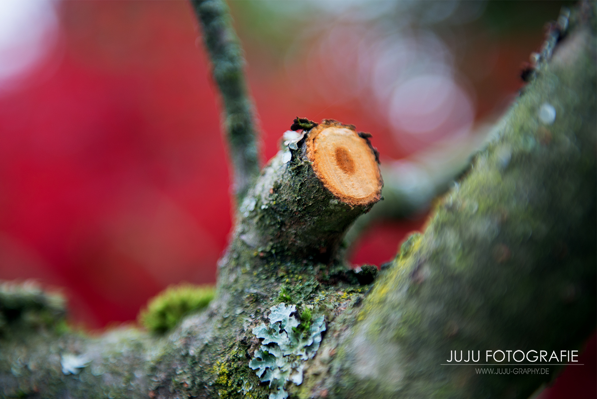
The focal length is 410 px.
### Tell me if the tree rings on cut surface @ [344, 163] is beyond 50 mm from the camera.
Yes.

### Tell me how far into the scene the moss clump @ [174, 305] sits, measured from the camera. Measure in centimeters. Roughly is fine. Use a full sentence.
Along the camera's viewing axis, the moss clump @ [174, 305] is 16 cm out.

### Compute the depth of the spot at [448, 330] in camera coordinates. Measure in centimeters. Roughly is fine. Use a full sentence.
The estimated depth of the spot at [448, 330] from the camera is 8 cm.

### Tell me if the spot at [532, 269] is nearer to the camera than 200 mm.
Yes.

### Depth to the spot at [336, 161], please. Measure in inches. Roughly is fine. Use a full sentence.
The spot at [336, 161] sits 4 in from the camera.

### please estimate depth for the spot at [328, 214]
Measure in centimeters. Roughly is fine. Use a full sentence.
Along the camera's viewing axis, the spot at [328, 214] is 11 cm out.

